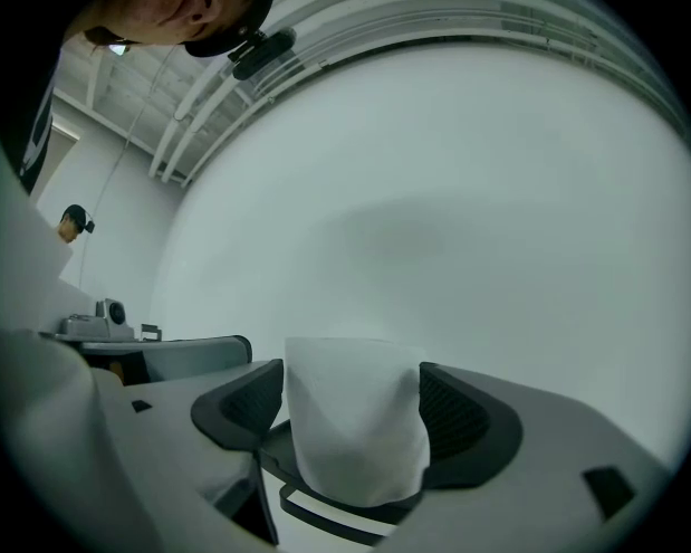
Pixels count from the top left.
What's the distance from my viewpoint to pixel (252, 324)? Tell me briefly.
The camera's distance to pixel (252, 324) comes out to 0.278 m.
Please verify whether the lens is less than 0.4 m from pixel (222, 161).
No
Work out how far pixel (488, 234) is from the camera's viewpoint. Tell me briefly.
The photo places pixel (488, 234) at a depth of 0.163 m.
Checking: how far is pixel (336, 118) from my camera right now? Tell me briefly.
The distance between the lens and pixel (336, 118) is 0.362 m.
